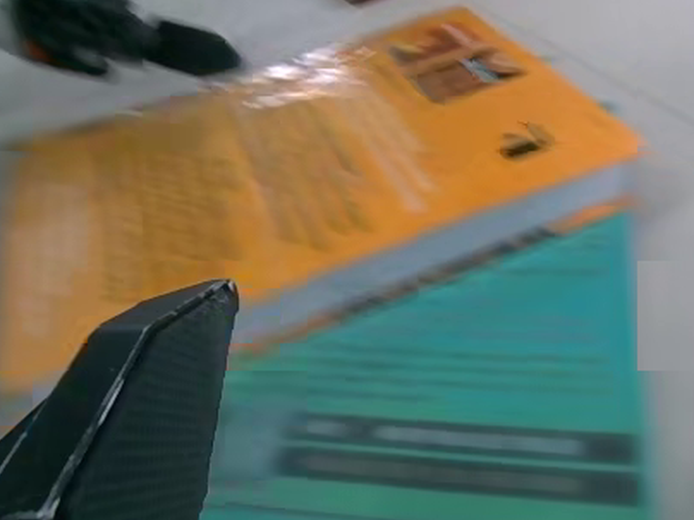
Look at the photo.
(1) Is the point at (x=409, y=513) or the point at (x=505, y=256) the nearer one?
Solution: the point at (x=409, y=513)
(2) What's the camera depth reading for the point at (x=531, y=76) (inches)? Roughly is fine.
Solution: 11 inches
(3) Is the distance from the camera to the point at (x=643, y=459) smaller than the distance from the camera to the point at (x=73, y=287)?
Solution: yes
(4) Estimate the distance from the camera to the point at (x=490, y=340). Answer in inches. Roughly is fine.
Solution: 9 inches
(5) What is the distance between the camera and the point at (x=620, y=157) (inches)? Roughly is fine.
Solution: 9 inches
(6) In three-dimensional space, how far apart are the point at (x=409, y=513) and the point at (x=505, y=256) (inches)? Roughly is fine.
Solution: 4 inches
